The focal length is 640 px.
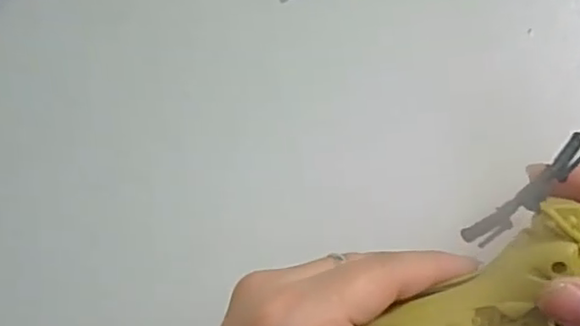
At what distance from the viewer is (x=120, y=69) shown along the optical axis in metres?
0.297

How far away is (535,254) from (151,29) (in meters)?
0.195

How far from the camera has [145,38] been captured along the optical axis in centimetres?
29.8

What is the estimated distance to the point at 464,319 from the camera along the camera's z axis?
196 millimetres

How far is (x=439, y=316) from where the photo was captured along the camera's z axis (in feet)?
0.645

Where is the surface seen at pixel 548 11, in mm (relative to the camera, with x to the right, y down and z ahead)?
(113, -65, 281)

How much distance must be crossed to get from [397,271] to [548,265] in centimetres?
4.6

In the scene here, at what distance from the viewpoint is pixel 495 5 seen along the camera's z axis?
0.286 metres

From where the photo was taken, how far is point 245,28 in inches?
11.72

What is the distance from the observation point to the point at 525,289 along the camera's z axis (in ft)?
0.632

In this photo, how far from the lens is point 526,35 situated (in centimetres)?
28.1

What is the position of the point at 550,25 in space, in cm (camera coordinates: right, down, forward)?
(11.3, -5.9, 27.9)

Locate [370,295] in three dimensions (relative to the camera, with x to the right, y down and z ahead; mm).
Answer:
(24, 40, 188)

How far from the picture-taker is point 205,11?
300 millimetres
